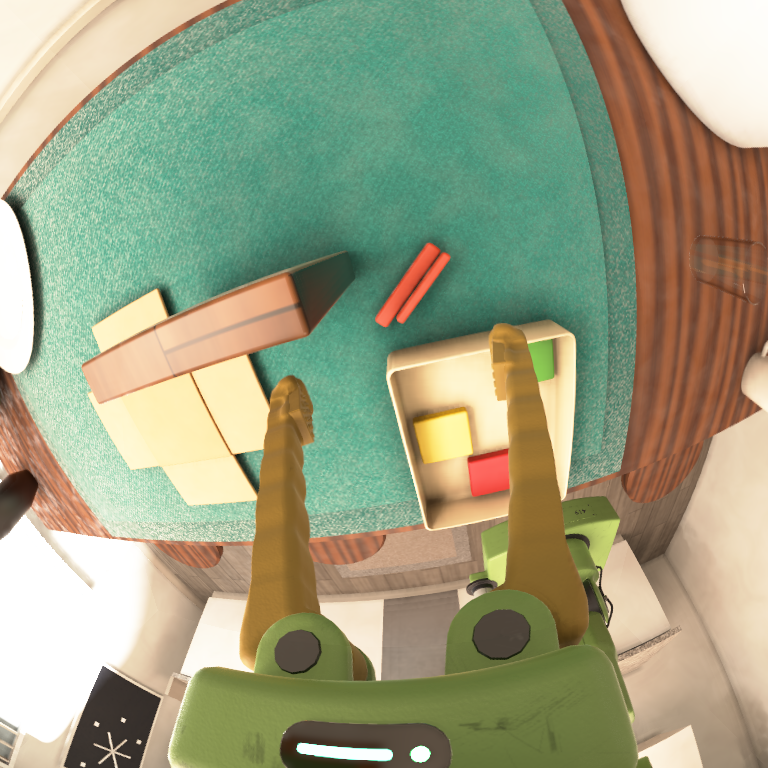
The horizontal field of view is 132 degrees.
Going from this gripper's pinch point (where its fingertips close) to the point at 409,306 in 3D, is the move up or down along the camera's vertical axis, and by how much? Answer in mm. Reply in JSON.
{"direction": "up", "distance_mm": 61}

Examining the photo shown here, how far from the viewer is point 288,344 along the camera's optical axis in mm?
335

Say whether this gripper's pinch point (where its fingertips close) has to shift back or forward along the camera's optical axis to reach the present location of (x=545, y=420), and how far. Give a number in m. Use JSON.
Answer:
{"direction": "back", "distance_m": 0.083}

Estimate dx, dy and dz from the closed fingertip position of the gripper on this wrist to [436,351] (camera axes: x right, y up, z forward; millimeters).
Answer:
(41, 22, 128)

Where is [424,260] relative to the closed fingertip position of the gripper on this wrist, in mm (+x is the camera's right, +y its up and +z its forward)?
(29, 103, 110)

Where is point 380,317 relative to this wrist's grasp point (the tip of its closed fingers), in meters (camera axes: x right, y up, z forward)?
(-0.010, 0.055, 0.135)

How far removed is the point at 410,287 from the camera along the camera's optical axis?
11.61 inches

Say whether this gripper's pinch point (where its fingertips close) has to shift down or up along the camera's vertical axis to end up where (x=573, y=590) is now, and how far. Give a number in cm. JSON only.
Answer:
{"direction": "down", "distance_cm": 4.3}

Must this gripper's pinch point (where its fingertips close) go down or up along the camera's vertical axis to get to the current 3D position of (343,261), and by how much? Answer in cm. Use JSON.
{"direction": "up", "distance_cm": 9.2}

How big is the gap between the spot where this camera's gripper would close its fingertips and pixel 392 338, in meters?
0.161

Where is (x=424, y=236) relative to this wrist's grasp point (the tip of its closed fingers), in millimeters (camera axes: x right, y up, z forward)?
(30, 128, 113)

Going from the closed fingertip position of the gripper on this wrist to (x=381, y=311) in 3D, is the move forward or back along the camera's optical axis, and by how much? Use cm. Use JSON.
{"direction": "forward", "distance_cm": 13.3}

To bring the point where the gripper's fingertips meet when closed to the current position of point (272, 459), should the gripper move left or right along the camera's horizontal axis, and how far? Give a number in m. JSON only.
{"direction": "left", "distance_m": 0.046}

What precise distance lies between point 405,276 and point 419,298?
0.026 meters

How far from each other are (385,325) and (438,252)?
0.084 metres

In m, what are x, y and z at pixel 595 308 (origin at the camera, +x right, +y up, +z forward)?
(0.229, 0.082, 0.306)

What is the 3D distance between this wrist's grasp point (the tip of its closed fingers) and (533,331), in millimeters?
182

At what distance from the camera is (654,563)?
2115 mm

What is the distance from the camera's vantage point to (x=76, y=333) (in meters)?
0.330

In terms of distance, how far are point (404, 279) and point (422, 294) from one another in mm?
24
